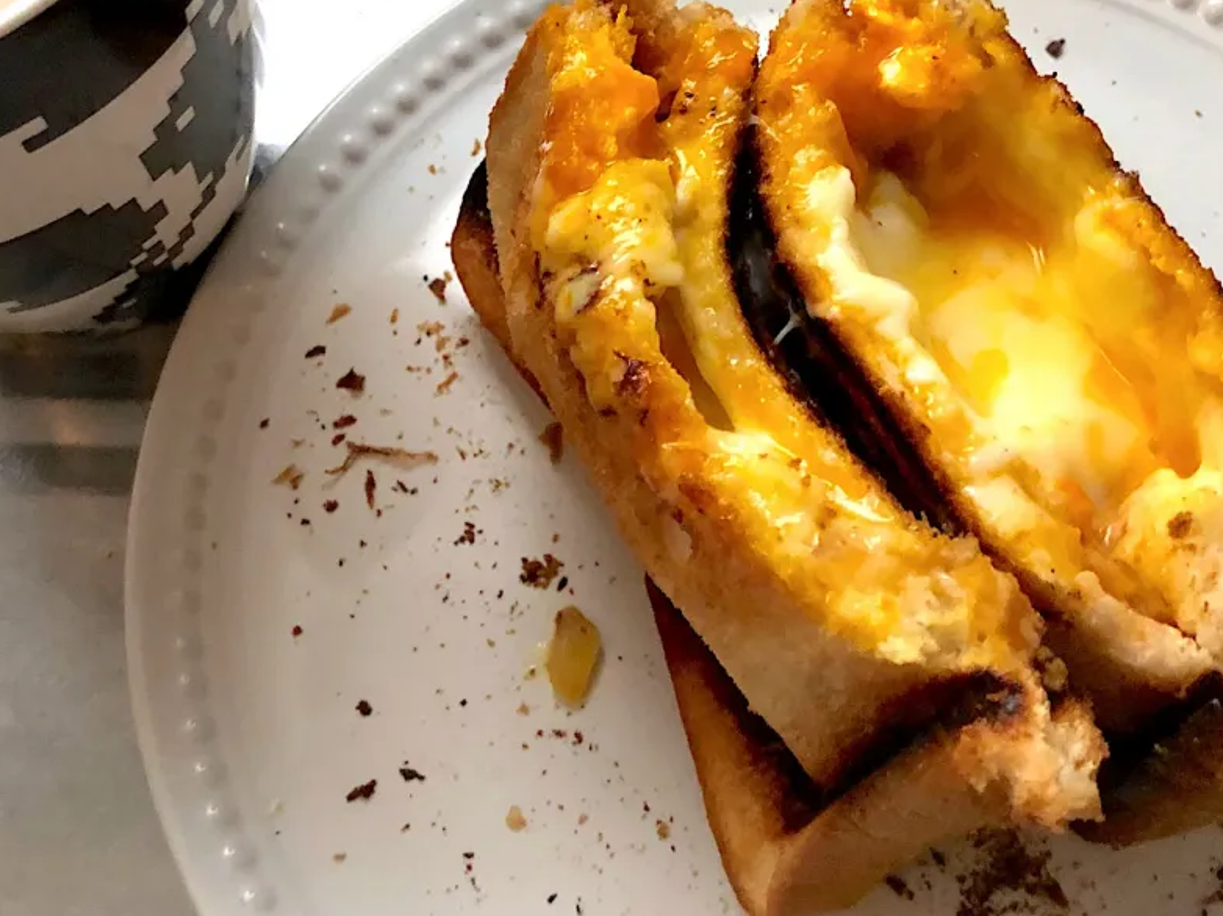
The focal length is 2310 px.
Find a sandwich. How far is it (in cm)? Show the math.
Location: (804, 485)
Edges: (515, 63), (1109, 837)
Size in the image = sqrt((1109 - 515)^2 + (837 - 63)^2) = 976 px
Physical size: about 12.5 cm
Distance from the camera = focal length * physical size / size in the image = 2310 * 12.5 / 976 = 29.6 cm
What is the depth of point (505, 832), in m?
0.316
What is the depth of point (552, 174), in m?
0.305
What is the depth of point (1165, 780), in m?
0.292
